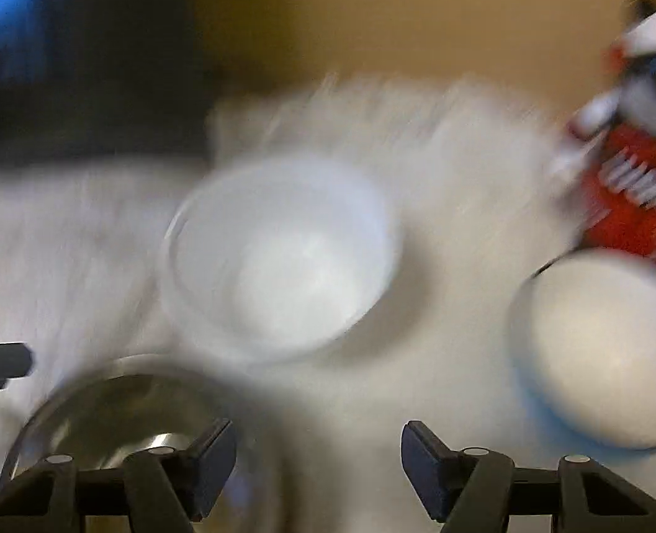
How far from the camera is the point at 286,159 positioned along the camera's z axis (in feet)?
1.073

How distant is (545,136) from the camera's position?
0.363 metres

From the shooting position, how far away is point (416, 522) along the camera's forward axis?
9.10 inches

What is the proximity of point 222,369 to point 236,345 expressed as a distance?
3.4cm

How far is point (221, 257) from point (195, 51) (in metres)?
0.164

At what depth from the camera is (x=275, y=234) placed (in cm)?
37.7

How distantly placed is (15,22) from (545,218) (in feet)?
1.720

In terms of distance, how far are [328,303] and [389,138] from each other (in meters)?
0.157

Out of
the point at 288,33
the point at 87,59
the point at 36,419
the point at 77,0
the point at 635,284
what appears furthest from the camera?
the point at 288,33

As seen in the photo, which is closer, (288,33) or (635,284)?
(635,284)

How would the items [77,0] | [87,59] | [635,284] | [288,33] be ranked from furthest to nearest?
[288,33], [87,59], [77,0], [635,284]

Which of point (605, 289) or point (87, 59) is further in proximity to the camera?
point (87, 59)

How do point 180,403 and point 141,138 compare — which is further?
point 141,138

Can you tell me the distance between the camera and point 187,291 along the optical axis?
295 millimetres

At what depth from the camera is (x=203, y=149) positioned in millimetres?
361

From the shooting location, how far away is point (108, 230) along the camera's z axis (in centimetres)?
36.8

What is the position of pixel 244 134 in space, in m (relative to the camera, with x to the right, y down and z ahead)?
(-0.073, -0.119, 0.397)

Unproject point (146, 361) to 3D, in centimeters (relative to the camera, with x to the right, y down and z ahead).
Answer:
(-10.8, 5.5, 25.7)

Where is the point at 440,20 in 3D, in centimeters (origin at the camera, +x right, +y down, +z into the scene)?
(9.8, -21.5, 35.4)

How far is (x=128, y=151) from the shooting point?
1.258 feet

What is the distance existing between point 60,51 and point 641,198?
1.572 feet

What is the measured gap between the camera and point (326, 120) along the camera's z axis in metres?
0.403

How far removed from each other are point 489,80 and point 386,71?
0.307ft
